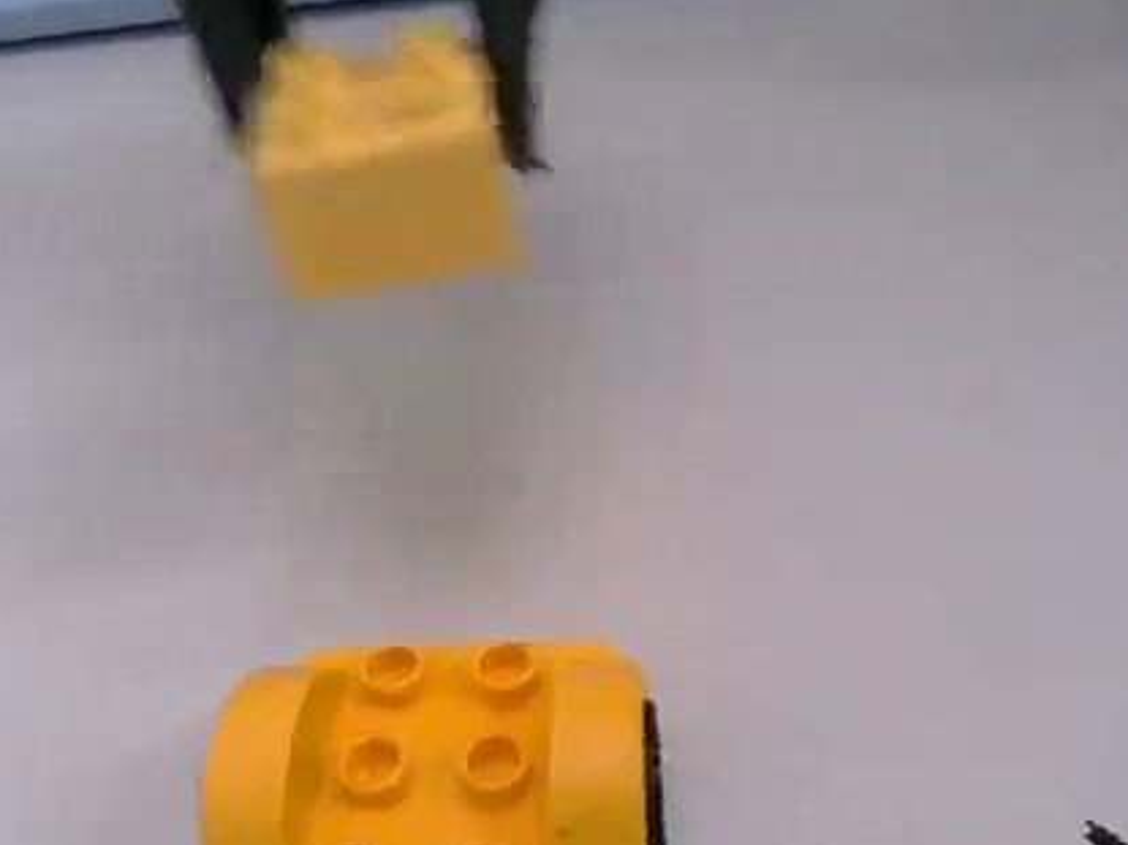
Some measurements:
Query: Estimate the paler yellow block at (x=381, y=186)'s real width, not how big it looks in the image. Answer in cm.
Result: ~2.9 centimeters
